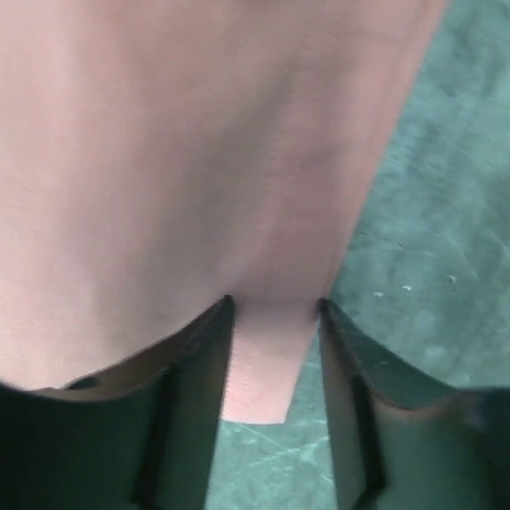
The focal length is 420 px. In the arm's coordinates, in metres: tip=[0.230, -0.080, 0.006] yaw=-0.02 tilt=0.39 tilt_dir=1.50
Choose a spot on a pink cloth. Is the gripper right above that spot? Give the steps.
Pink cloth: at (163, 156)
Where the gripper would land: (274, 303)
Offset right in the picture ≈ -0.032 m
Offset up in the picture ≈ 0.054 m
Picture right, in the arm's axes = (cos(yaw), sin(yaw)) = (cos(-0.02), sin(-0.02)) = (1.000, -0.020)
Picture up, in the arm's axes = (-sin(yaw), cos(yaw)) = (0.020, 1.000)
Move = offset right · picture right + offset up · picture up = -0.032 · (1.000, -0.020) + 0.054 · (0.020, 1.000) = (-0.031, 0.055) m
Target = tip + move = (0.230, -0.080) + (-0.031, 0.055) = (0.199, -0.025) m
Length of the move = √((-0.031)² + 0.055²) = 0.063 m
Lined up (within 0.02 m)? 0.063 ≥ 0.02, so no
